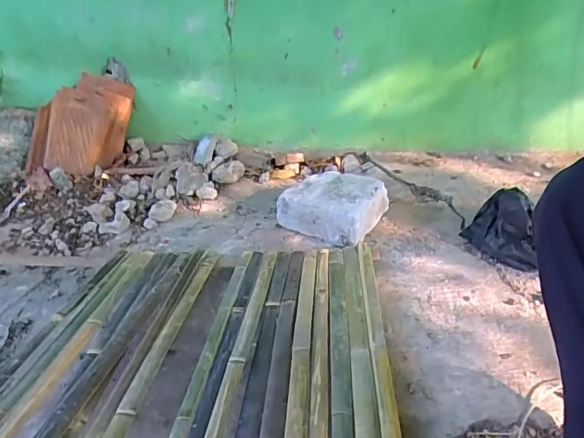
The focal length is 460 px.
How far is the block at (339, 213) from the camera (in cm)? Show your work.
Endpoints: (277, 198), (383, 215)
True size ~ 26.7 cm
Size in the image = sqrt((383 - 277)**2 + (215 - 198)**2) = 107 px
Depth = focal length * true size / size in the image = 460 * 26.7 / 107 = 114.8 cm
